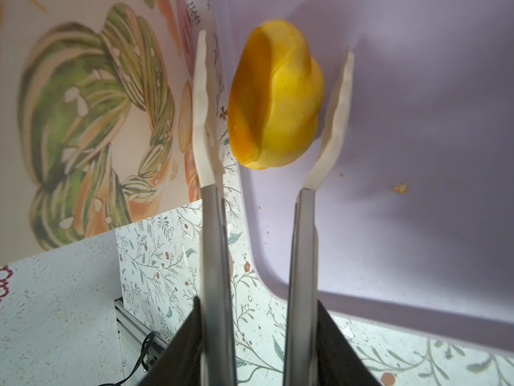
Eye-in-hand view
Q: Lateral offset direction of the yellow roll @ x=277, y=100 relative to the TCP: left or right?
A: Pretty sure it's right.
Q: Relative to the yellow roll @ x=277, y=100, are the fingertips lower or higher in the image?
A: The fingertips are lower in the image.
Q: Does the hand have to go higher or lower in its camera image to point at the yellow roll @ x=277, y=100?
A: Nudge it up.
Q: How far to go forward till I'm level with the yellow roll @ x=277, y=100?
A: Estimated 5.0 cm.
